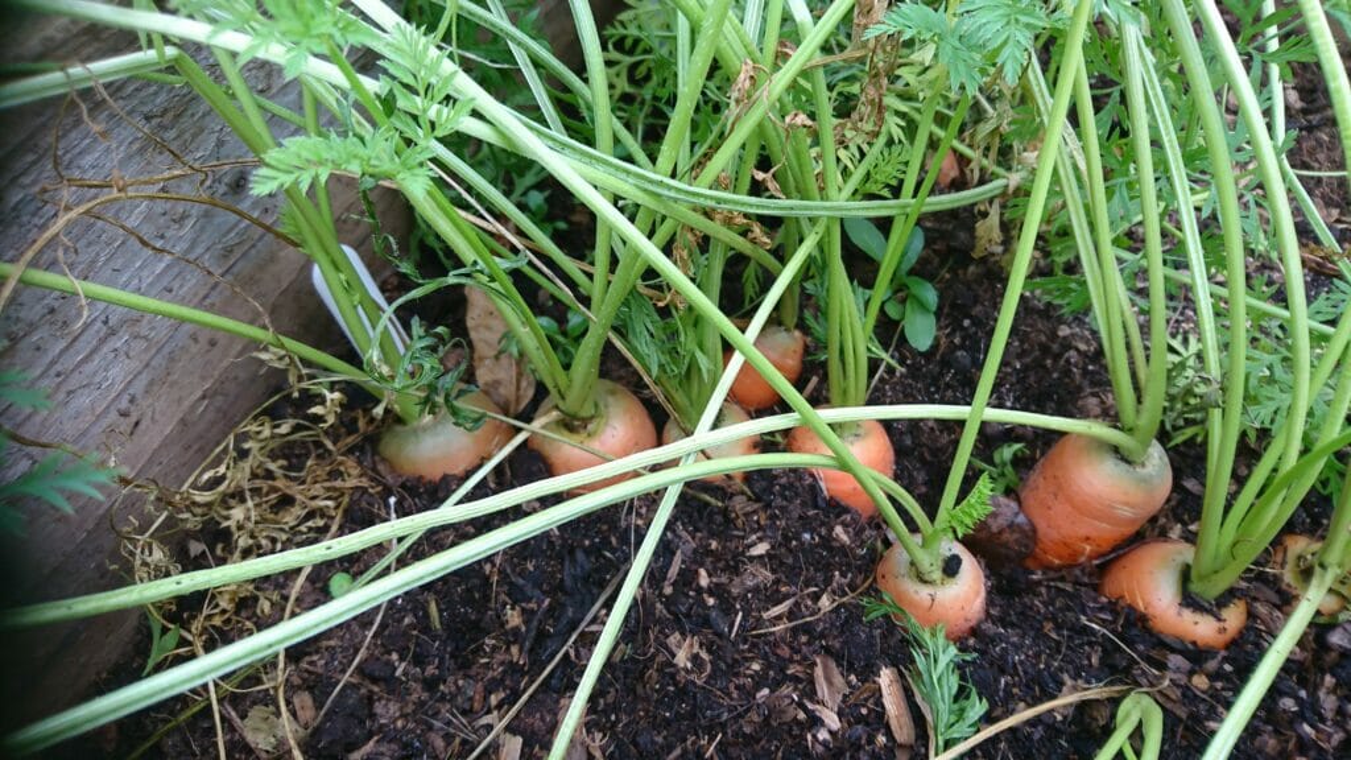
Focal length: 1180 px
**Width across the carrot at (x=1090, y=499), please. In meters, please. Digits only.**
0.036

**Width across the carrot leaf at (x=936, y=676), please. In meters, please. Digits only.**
0.019

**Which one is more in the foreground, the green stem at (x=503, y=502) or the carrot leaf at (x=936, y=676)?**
green stem

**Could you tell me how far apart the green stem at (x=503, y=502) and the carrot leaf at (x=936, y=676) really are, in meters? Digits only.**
0.136

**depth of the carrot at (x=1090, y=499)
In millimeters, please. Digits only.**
355

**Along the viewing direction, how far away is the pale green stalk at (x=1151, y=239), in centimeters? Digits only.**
31.8

